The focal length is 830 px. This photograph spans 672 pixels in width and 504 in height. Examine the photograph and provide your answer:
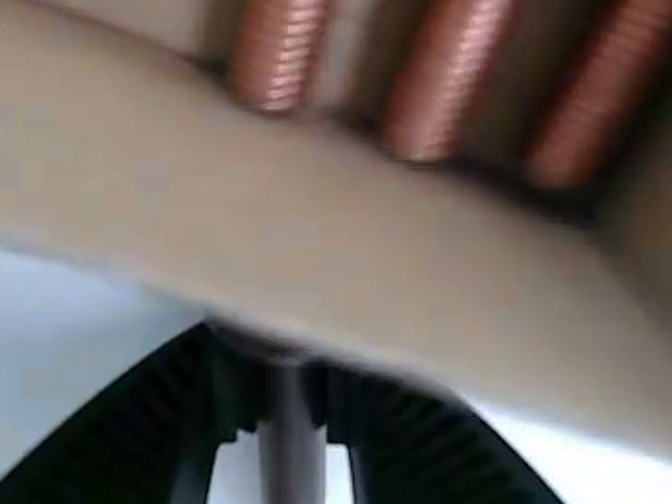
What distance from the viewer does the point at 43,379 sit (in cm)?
13.8

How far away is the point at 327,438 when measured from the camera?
12.2cm

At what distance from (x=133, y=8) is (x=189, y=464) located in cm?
5.6

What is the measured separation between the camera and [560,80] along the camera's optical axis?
0.341ft

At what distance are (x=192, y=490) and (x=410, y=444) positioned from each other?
0.027 meters

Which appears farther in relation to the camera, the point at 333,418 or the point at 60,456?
the point at 333,418

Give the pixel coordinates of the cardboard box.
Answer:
(6, 146)

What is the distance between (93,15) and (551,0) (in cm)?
5.6

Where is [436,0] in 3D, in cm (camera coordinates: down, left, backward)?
(-2.9, -1.2, -9.6)

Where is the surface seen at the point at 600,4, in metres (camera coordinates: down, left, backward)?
(-0.029, -0.032, -0.099)

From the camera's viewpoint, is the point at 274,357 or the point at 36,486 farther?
the point at 274,357

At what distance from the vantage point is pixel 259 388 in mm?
120

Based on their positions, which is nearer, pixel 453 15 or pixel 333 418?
pixel 453 15

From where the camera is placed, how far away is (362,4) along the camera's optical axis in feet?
0.329

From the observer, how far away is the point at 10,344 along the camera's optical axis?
134 mm

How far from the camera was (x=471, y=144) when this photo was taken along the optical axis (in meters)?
0.110

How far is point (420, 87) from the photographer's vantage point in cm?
9.9

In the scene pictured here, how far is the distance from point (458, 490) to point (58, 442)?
46 millimetres
